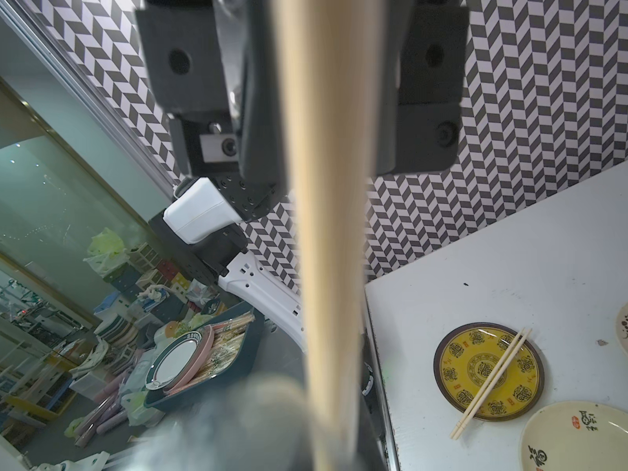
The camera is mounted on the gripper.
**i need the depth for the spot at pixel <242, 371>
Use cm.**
64.0 centimetres

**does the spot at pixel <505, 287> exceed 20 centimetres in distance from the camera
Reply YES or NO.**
YES

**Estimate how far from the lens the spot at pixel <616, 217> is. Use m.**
0.484 metres

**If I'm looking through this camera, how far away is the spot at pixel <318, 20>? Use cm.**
4.4 centimetres

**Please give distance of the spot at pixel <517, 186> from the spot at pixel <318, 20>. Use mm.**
736 millimetres

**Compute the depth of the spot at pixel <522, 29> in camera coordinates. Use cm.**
47.2 centimetres

